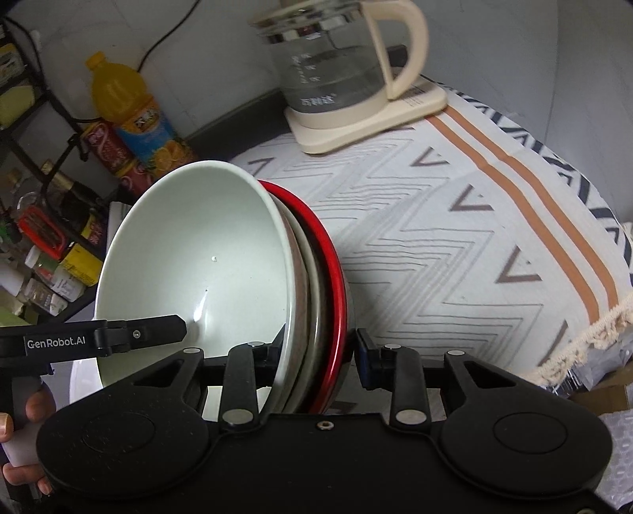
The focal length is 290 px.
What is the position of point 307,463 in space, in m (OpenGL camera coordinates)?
(-0.003, -0.037, -0.045)

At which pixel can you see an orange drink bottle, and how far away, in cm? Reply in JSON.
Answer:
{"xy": [126, 110], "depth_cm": 31.2}

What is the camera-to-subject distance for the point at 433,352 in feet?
0.70

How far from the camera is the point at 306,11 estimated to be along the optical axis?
229 mm

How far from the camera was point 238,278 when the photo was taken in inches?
6.94

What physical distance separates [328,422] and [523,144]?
37.8 cm

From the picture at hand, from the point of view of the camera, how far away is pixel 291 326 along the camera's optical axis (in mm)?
92

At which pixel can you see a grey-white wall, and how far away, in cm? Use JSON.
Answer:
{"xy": [222, 59], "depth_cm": 38.2}

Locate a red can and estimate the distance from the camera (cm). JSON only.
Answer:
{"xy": [115, 154], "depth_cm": 37.5}

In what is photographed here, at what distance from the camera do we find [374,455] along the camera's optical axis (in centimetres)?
4.7

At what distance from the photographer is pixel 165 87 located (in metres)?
0.38

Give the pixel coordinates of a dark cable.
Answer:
(166, 35)

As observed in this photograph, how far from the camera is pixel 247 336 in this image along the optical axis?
16.6 cm

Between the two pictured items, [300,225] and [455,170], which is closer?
[300,225]

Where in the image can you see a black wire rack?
[63,113]

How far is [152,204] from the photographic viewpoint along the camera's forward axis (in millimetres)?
148

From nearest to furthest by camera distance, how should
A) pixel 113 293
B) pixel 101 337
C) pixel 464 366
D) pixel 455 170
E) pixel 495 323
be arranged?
1. pixel 464 366
2. pixel 101 337
3. pixel 113 293
4. pixel 495 323
5. pixel 455 170

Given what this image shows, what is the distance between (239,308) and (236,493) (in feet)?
0.47

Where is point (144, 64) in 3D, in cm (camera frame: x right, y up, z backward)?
(-29.4, 32.1, -33.1)

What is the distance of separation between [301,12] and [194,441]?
352mm

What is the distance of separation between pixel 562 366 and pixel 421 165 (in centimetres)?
25.9

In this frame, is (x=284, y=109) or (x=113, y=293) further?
(x=284, y=109)
